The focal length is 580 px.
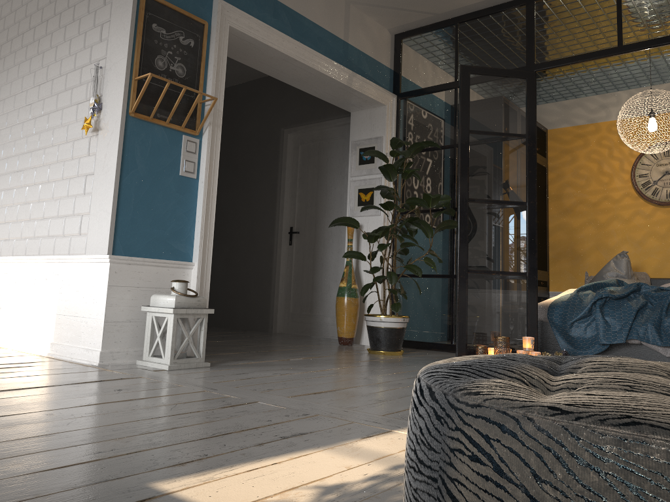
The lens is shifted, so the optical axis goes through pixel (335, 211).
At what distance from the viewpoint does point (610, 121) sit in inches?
270

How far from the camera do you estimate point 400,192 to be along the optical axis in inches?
213

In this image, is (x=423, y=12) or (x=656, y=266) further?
(x=656, y=266)

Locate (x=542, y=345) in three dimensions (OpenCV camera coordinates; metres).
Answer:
(1.75, 1.13, 4.89)

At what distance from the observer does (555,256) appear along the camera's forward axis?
7044 mm

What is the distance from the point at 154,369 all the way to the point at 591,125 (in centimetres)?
597

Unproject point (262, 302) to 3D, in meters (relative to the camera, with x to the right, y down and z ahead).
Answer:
(-0.80, 1.02, 6.44)

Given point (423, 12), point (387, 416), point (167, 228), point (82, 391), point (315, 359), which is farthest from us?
point (423, 12)

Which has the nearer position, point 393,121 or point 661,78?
point 393,121

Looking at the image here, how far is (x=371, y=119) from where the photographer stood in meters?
5.54

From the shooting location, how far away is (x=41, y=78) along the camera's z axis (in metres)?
4.02

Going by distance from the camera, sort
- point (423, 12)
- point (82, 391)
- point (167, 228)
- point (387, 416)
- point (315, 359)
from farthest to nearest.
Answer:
point (423, 12) > point (315, 359) > point (167, 228) > point (82, 391) > point (387, 416)

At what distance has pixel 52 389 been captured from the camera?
2.36 meters

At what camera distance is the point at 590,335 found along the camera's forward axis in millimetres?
4559

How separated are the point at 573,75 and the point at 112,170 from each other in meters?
5.20

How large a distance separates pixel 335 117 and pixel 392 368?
3.27m

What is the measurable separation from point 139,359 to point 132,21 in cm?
196

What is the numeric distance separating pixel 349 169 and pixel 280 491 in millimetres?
4492

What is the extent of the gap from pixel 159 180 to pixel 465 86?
2.54 metres

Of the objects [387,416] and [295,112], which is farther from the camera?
[295,112]

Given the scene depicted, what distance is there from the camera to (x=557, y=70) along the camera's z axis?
6334 mm

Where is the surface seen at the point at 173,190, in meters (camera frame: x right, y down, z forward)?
(-0.99, -0.13, 3.55)

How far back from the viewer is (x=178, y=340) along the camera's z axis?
316 centimetres
